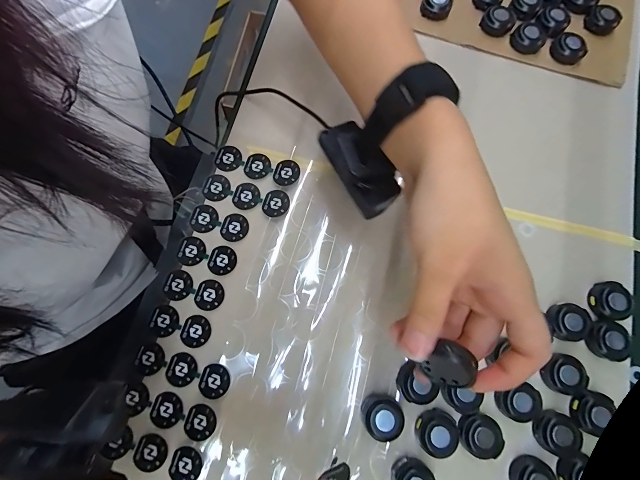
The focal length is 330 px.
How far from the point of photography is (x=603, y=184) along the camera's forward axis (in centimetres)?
30.0

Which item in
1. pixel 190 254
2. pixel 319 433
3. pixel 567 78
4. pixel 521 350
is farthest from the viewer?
pixel 567 78

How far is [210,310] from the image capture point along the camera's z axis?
0.846 ft

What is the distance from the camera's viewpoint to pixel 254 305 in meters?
0.26

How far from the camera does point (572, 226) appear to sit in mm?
292

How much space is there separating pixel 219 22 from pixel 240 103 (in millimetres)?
1213

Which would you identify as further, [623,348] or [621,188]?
[621,188]

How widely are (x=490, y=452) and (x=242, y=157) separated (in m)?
0.30

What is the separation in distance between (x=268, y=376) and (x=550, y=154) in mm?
330

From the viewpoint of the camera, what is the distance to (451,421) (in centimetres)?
24.0

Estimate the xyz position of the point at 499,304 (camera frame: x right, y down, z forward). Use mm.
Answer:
(87, 31, 160)

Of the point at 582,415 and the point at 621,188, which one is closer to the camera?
the point at 582,415

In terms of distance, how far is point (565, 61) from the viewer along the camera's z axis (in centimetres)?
32.4

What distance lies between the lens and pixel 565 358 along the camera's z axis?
0.26m

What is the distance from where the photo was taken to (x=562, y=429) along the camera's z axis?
23.9 centimetres

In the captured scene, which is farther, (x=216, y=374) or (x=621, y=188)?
(x=621, y=188)

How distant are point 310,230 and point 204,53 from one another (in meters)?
1.21

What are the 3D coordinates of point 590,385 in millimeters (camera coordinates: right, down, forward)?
(206, 111, 250)

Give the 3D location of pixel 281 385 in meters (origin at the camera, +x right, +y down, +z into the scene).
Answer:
(-0.029, 0.110, 0.249)

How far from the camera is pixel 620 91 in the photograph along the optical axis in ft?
1.05

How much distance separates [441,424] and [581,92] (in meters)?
0.34

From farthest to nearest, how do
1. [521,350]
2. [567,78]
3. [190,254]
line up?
[567,78], [190,254], [521,350]

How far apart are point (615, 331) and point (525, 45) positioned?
27.2 centimetres
